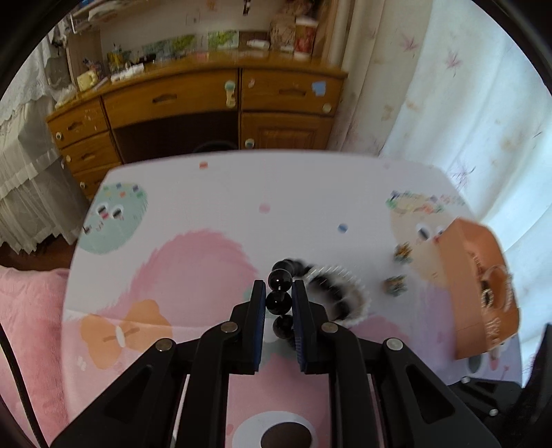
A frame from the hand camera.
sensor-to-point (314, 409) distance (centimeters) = 12.6
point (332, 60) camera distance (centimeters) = 60.5
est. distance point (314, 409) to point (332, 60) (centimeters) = 97.7
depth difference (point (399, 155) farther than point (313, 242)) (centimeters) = 19.5
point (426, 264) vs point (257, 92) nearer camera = point (426, 264)
